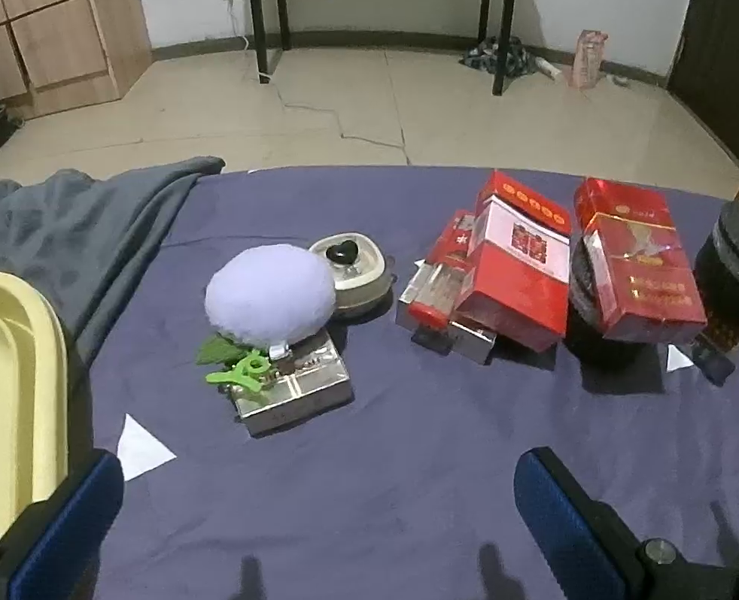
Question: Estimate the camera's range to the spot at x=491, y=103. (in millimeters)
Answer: 1559mm

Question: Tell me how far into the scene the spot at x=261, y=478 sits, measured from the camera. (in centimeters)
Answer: 21.6cm

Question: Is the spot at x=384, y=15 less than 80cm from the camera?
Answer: no

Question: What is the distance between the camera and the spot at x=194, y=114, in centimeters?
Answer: 142.3cm

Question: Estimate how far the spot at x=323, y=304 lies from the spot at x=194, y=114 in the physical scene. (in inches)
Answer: 58.8in

